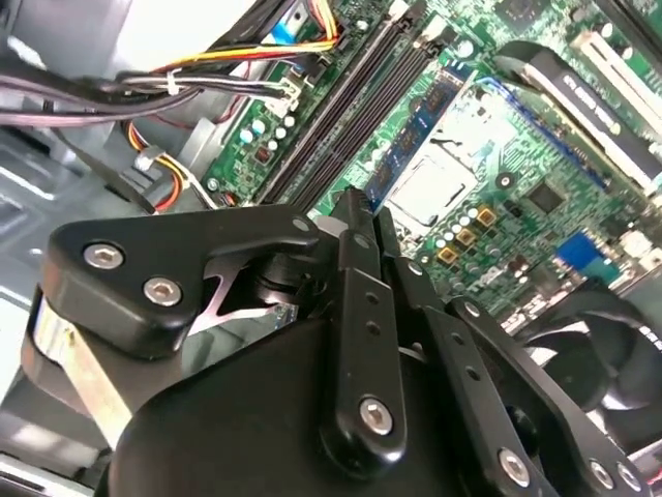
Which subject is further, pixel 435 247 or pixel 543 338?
pixel 435 247

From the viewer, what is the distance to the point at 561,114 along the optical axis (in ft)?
0.57

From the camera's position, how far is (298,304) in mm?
116

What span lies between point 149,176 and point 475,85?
0.20m

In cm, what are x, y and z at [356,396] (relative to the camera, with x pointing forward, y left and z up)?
(6.7, -0.4, -2.5)

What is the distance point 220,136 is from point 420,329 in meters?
0.21

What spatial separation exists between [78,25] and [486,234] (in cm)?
29.0

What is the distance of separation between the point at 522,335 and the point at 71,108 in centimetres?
27.8

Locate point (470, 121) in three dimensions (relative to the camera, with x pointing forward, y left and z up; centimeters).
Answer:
(24.5, -8.4, 7.4)

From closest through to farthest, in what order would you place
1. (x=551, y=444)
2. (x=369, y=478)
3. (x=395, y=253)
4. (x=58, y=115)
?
1. (x=369, y=478)
2. (x=551, y=444)
3. (x=395, y=253)
4. (x=58, y=115)

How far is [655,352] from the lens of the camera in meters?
0.19

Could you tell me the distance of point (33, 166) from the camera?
258mm

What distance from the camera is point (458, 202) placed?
10.53 inches

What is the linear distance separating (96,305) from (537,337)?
0.26 meters

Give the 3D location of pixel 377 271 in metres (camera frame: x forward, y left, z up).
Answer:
(0.114, -0.013, -0.007)

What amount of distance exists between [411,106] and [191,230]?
0.612 feet

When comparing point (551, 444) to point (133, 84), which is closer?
point (551, 444)

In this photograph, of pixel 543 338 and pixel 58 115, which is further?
pixel 543 338

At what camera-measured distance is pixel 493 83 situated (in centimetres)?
22.0

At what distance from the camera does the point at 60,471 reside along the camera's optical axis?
19.4 cm

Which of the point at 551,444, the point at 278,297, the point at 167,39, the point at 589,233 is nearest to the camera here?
the point at 551,444

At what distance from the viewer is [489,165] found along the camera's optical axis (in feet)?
0.85

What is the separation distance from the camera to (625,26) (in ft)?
0.69
